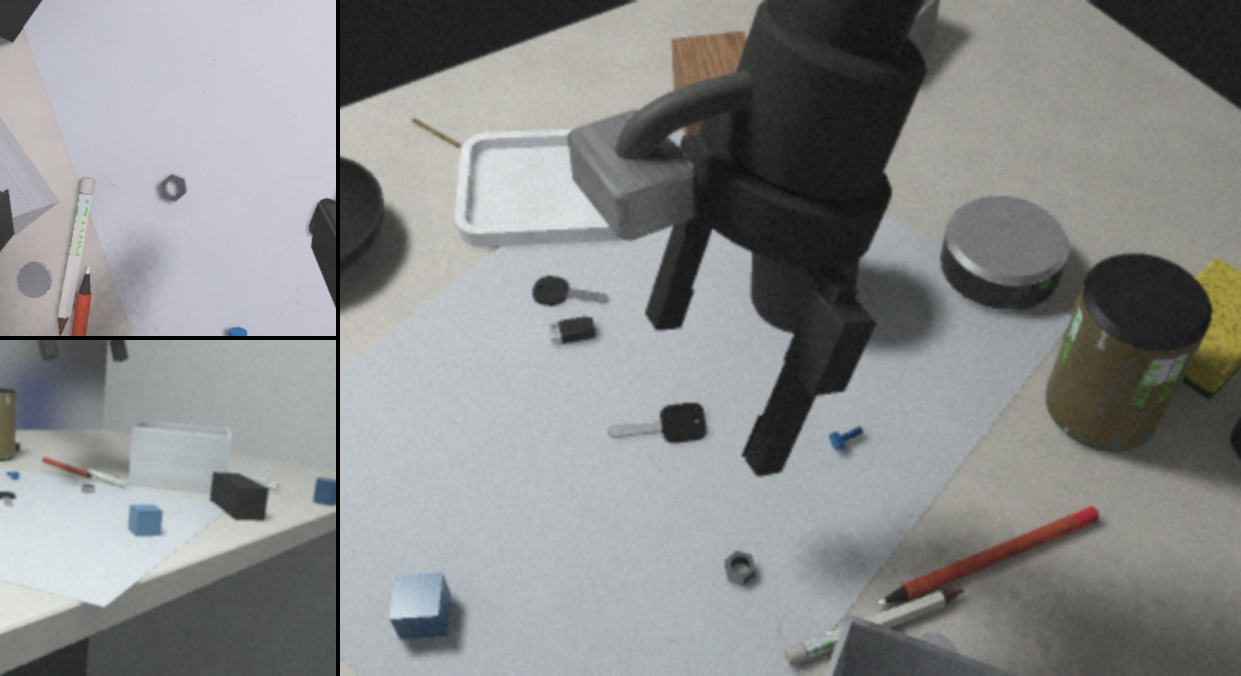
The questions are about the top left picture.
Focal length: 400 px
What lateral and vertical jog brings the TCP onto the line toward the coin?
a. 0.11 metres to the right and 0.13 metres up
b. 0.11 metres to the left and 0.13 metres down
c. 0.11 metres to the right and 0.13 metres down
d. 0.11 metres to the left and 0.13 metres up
b.
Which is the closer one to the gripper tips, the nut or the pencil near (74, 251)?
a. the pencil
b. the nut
b.
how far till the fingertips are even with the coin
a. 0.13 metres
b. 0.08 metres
a.
